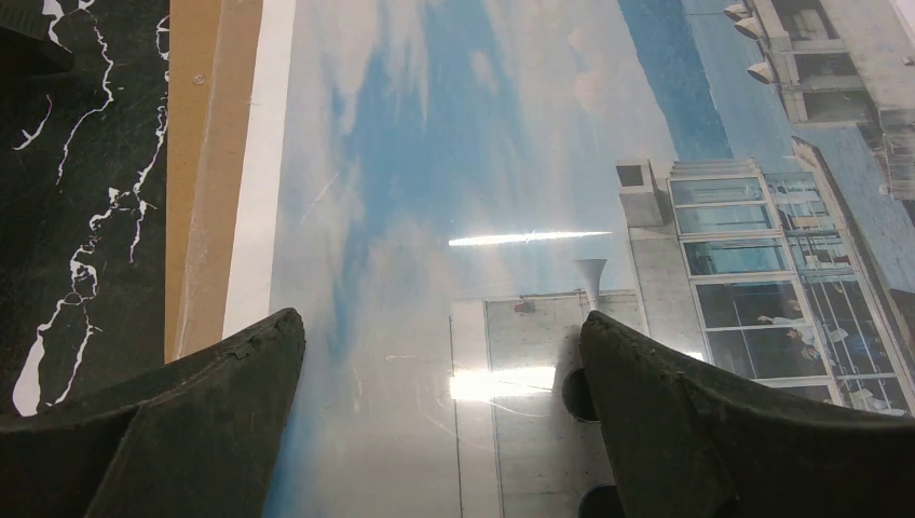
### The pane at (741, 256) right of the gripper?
Yes.

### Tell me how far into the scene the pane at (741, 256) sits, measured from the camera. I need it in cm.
16.5 centimeters.

